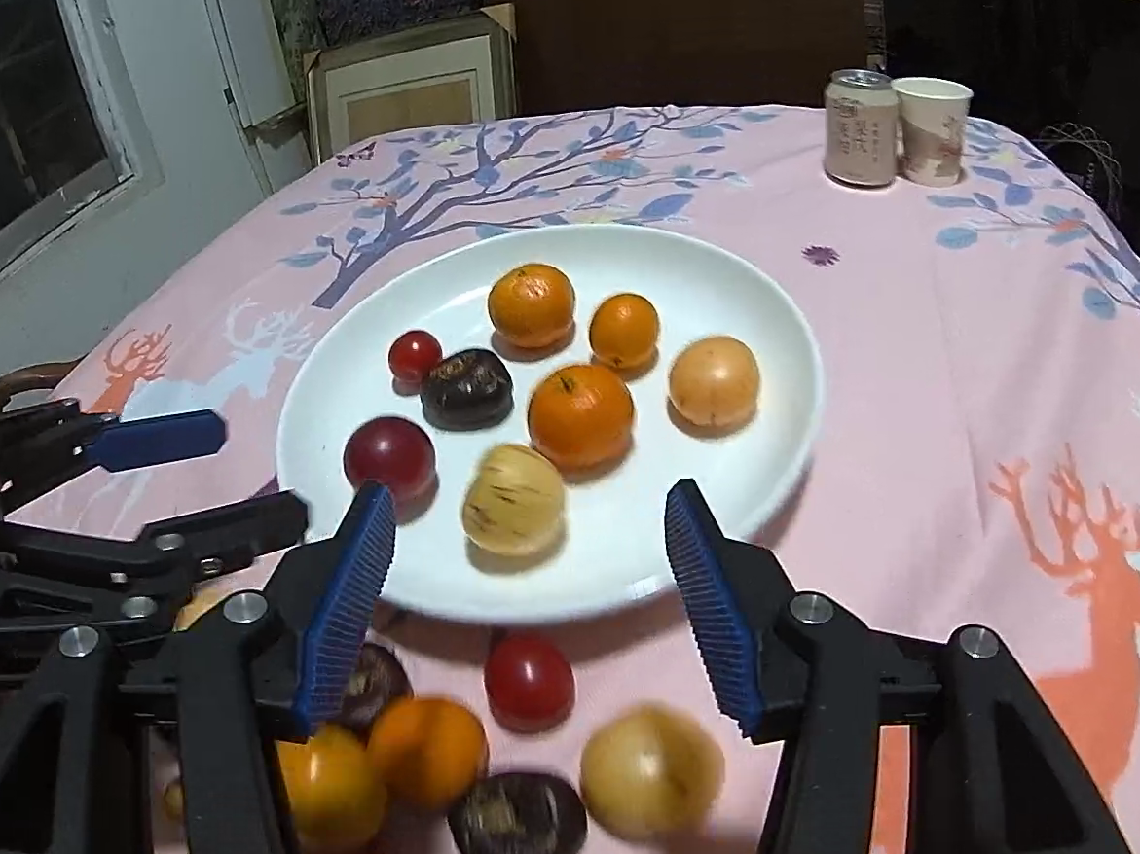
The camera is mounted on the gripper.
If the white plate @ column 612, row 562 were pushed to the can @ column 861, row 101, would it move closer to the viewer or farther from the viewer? farther
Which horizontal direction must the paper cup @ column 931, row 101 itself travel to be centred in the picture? left
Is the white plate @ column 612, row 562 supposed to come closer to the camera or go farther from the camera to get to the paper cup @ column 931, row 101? farther
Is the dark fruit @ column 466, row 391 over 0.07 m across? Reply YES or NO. NO
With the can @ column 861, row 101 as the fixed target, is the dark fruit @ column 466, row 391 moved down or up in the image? up
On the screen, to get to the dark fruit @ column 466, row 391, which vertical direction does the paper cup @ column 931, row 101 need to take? down
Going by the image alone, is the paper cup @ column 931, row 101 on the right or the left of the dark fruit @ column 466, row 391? right
